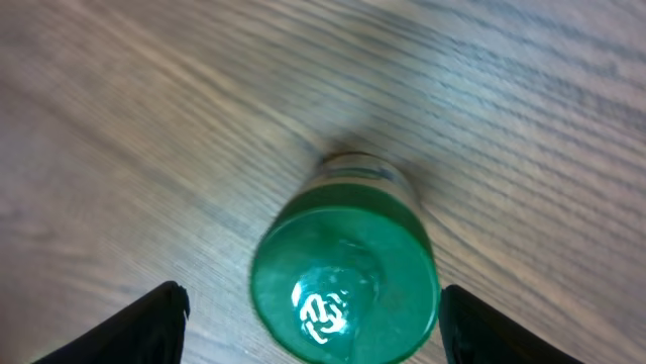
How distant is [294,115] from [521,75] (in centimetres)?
11.5

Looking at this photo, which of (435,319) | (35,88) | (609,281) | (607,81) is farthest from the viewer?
(35,88)

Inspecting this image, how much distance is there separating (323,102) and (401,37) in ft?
0.165

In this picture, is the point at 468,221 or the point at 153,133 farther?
the point at 153,133

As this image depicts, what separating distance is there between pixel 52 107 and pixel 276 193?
156 mm

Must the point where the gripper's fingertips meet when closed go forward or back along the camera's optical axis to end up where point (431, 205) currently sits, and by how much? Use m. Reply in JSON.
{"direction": "forward", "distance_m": 0.087}

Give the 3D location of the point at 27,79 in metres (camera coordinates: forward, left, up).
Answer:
(0.206, 0.186, 0.064)

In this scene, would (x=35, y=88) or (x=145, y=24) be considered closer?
(x=145, y=24)

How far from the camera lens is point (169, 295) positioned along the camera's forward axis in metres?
0.082

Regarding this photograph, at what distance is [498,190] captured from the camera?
0.173 m

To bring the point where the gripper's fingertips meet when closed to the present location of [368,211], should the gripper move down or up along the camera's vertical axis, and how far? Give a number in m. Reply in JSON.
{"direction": "up", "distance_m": 0.025}

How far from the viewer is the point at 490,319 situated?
7.1cm

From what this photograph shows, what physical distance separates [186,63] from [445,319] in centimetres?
18.0

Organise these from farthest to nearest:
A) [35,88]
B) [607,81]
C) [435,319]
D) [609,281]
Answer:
1. [35,88]
2. [609,281]
3. [607,81]
4. [435,319]

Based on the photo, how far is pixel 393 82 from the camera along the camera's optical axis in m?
0.168

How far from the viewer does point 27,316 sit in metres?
0.268

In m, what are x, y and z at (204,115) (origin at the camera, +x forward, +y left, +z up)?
(0.192, 0.068, 0.038)

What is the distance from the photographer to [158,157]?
205 mm

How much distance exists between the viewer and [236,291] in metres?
0.222

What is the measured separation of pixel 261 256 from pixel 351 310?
3.4cm

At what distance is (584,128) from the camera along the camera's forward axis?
0.518 ft

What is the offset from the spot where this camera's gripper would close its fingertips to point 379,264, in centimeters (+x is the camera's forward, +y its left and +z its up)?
(0.5, -1.8, 0.9)

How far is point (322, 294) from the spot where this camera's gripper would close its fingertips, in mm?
8

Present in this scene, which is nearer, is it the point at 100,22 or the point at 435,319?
the point at 435,319

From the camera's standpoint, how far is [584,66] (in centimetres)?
15.1

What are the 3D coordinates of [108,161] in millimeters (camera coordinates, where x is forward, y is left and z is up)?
(212, 138, 13)
